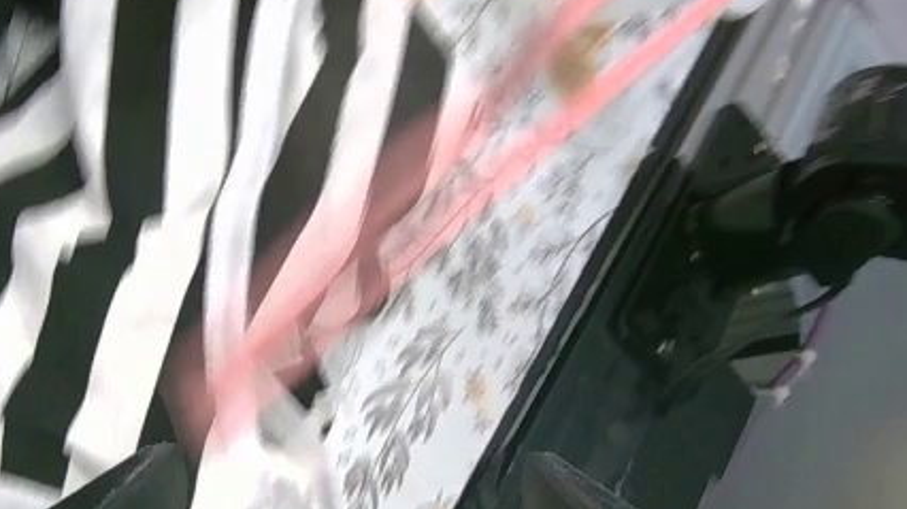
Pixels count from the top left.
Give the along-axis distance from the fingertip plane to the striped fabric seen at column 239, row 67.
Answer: 6 in.
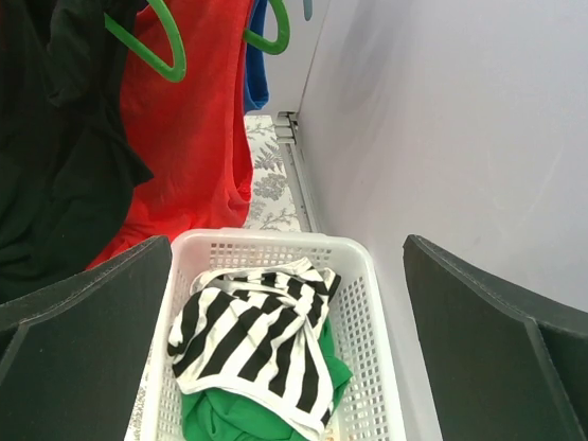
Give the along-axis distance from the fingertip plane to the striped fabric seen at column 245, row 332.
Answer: 4 in.
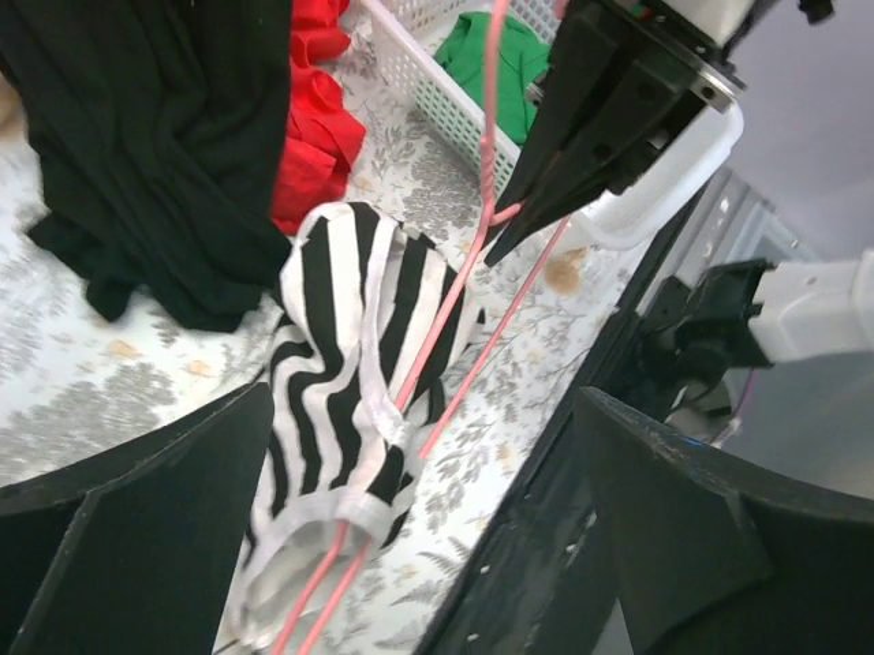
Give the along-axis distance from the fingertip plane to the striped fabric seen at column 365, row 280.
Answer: 7 in.
